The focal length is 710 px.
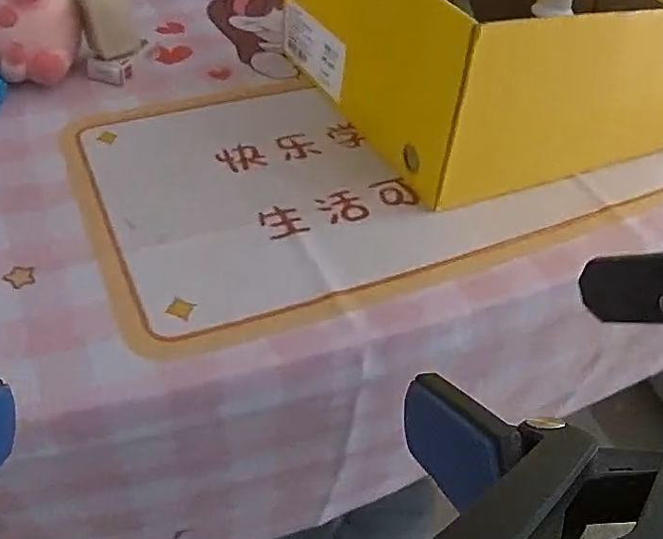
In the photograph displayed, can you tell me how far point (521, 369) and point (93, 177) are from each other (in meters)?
0.279

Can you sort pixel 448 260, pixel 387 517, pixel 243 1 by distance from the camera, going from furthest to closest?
pixel 387 517, pixel 243 1, pixel 448 260

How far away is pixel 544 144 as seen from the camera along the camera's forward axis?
1.362ft

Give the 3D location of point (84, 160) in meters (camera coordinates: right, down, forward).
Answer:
(-0.150, -0.066, 0.412)

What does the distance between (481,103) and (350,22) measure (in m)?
0.120

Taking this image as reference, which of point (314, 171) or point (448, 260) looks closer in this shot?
point (448, 260)

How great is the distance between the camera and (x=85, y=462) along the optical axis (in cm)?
30.4

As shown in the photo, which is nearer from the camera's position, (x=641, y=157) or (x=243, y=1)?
(x=641, y=157)

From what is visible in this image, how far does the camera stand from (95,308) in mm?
328

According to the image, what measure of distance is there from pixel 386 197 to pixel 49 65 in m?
0.249

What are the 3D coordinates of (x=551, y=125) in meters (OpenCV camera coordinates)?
(0.133, -0.083, 0.406)

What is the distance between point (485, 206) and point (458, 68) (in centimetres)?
10.1

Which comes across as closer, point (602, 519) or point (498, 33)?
point (602, 519)

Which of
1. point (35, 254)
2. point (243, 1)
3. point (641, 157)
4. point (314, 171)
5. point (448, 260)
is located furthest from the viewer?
point (243, 1)

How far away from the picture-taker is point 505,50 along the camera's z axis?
34.8 cm

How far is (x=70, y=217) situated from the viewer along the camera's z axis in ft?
1.225

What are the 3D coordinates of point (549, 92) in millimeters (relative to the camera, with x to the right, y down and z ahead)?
(126, -97, 385)

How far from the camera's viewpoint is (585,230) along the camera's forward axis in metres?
0.417

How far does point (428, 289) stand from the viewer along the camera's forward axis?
0.365 metres

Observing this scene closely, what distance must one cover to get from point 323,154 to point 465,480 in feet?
1.122

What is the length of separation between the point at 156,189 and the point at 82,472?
16.9 centimetres

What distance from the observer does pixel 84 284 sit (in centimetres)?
33.8

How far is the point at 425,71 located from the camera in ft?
1.242
